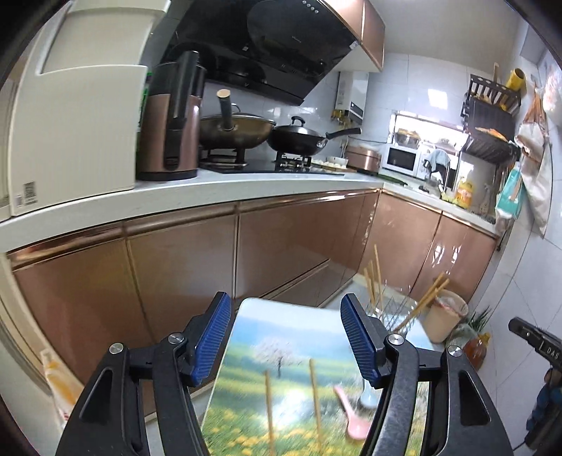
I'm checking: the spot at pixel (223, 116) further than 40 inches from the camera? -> No
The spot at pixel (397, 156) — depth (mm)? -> About 1617 millimeters
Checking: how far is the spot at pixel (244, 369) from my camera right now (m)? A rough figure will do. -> About 0.40 meters
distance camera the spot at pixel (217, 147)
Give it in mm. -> About 655 millimeters
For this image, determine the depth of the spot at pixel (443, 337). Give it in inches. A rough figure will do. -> About 39 inches
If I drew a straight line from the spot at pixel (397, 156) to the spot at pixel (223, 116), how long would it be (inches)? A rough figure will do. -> About 66 inches
